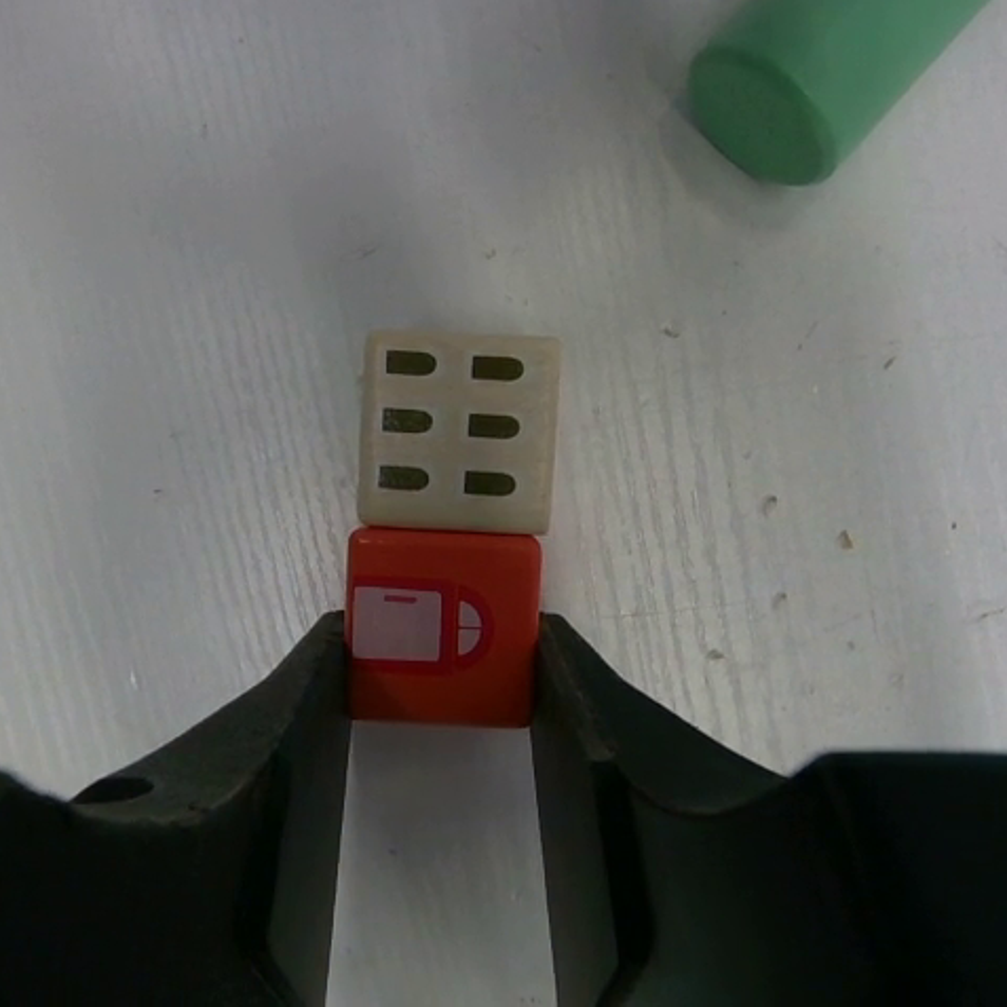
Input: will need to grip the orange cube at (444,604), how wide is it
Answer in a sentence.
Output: I'd estimate 2.8 centimeters.
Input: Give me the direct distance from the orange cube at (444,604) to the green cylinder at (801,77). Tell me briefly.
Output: Best guess: 9.3 centimeters.
